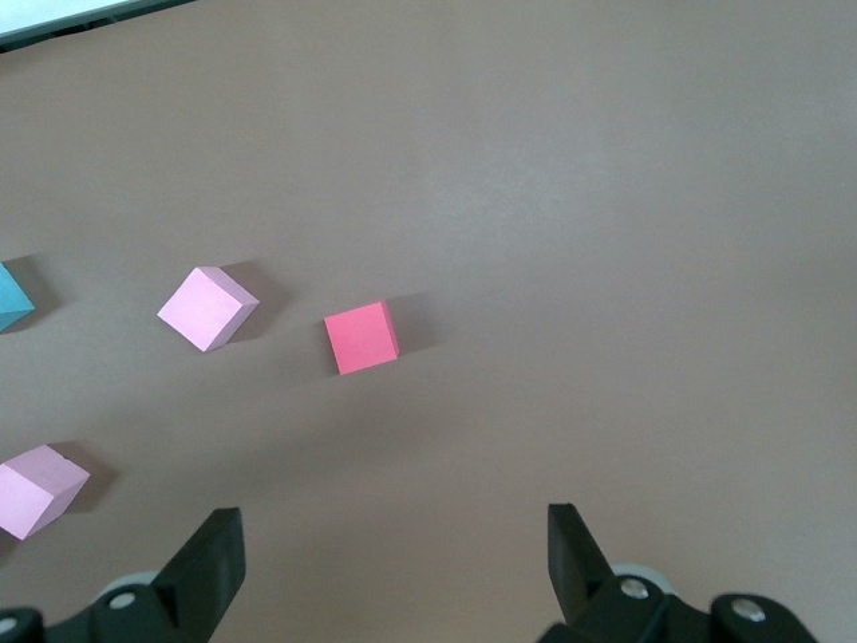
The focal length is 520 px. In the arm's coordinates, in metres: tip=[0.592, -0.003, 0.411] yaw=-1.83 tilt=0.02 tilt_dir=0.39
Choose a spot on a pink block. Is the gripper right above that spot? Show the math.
Pink block: pixel (209, 304)
Where the gripper would land: (423, 341)
Offset right in the image: about -0.208 m
Offset up in the image: about 0.048 m
Image right, in the arm's axes = (cos(yaw), sin(yaw)) = (cos(-1.83), sin(-1.83)) = (-0.256, -0.967)
Image up, in the arm's axes = (-sin(yaw), cos(yaw)) = (0.967, -0.256)
Move = offset right * image right + offset up * image up = -0.208 * (-0.256, -0.967) + 0.048 * (0.967, -0.256) = (0.100, 0.189) m
Goal = tip + move = (0.592, -0.003) + (0.100, 0.189) = (0.692, 0.186) m
Length of the move = sqrt(0.100^2 + 0.189^2) = 0.214 m
Lined up (within 0.02 m)? 0.214 >= 0.02, so no
